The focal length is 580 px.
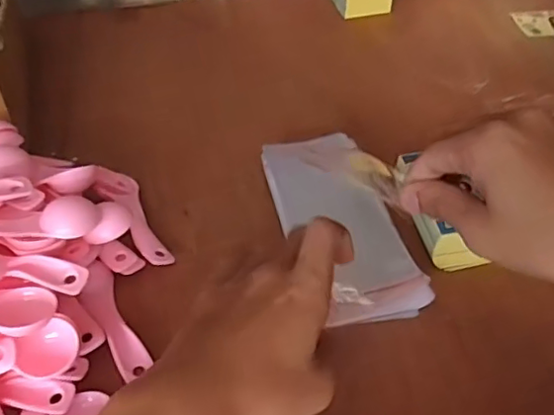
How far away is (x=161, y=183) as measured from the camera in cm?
50.1

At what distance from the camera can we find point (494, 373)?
0.36 metres

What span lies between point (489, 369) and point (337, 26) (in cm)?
47.4

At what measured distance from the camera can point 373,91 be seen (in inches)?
23.86

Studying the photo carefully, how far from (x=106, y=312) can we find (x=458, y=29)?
54.0cm

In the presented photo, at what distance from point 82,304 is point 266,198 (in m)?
0.17

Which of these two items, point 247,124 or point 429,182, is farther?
point 247,124

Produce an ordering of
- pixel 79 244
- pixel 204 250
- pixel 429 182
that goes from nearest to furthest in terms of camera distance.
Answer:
pixel 429 182
pixel 79 244
pixel 204 250

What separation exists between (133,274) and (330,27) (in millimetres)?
425

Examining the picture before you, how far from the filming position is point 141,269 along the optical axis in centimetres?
41.6

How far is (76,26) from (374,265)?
0.53 meters

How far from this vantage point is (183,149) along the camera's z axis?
54.1 cm

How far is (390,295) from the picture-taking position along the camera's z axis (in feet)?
1.24

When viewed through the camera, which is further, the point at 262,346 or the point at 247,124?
the point at 247,124

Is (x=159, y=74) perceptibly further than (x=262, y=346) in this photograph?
Yes

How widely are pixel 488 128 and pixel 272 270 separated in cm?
12.6

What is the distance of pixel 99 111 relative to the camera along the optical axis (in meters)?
0.58

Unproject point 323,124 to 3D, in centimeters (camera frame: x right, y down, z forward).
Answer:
(4.5, -8.0, 56.4)

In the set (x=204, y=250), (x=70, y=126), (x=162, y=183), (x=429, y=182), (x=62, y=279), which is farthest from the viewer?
(x=70, y=126)

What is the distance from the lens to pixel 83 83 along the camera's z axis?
615 mm

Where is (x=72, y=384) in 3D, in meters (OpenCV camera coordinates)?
(-0.119, 0.103, 0.338)

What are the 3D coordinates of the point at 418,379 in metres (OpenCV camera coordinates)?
(0.087, 0.106, 0.356)

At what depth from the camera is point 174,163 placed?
1.716 feet
